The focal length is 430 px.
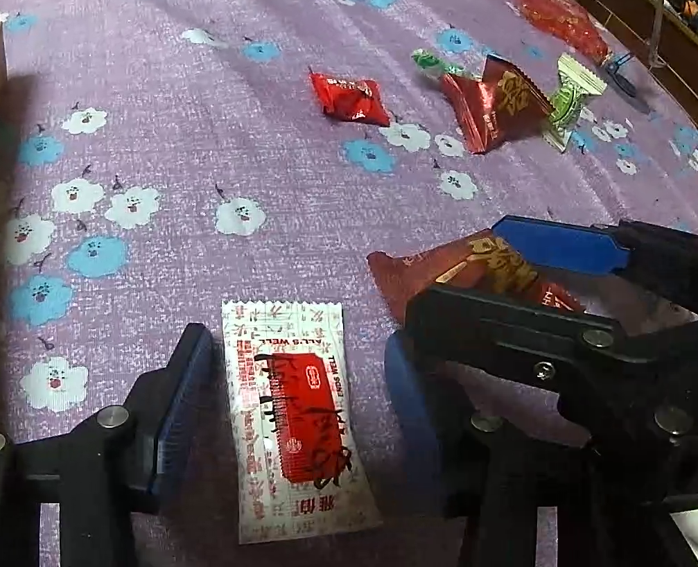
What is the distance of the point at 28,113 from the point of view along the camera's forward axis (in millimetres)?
146

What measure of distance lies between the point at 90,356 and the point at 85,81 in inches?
5.67

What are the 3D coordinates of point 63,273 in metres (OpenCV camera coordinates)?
(-0.095, -0.001, 0.121)

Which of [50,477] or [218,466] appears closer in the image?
[50,477]

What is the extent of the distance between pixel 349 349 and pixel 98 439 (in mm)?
87

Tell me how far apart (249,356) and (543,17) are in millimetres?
456

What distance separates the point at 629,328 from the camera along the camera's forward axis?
184mm

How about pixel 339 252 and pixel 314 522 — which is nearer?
pixel 314 522

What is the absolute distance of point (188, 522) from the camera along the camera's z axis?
0.323 ft

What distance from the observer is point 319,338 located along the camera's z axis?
5.44 inches

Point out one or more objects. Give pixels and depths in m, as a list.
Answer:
- flat white-and-red sachet (300, 426): 0.122 m
- pale green sachet (570, 100): 0.216 m
- small red candy pillow (349, 100): 0.192 m
- crinkled red foil packet (498, 104): 0.210 m
- green twist-wrap (432, 62): 0.215 m
- tabletop (193, 76): 0.183 m

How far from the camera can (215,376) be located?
0.122 m

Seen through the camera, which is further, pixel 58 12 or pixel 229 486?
pixel 58 12

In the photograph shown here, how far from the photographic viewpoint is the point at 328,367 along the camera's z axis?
0.134 metres

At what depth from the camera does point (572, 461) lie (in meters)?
0.072

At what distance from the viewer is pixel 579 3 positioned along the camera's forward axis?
941 millimetres

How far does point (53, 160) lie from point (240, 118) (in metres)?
0.086

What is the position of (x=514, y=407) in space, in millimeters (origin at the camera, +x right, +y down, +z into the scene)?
(62, 47, 145)
